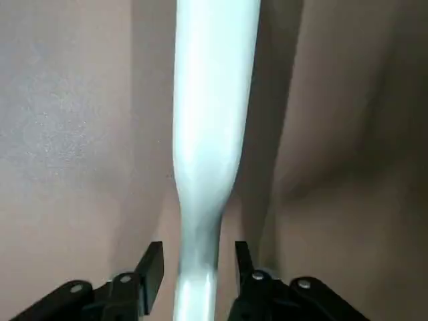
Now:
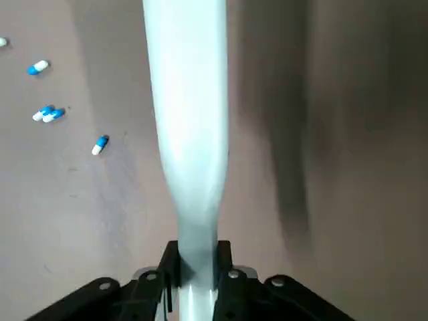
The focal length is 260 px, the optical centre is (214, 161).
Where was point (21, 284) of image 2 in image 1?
out of view
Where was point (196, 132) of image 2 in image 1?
moved
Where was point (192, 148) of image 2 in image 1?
moved
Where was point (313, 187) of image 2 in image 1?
[295, 138]
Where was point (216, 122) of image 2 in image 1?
moved
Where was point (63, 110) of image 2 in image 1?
out of view
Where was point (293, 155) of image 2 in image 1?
[283, 83]
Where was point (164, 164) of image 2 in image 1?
moved
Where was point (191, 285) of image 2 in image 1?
moved
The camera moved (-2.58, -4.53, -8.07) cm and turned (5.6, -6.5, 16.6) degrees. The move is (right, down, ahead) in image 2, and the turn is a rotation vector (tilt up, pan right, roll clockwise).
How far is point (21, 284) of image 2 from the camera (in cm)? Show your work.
In image 1: out of view, so can't triangulate
Estimated depth ≈ 30.3 cm
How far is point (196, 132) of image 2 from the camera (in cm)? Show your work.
In image 1: it moved, so can't triangulate
Estimated depth ≈ 11.4 cm
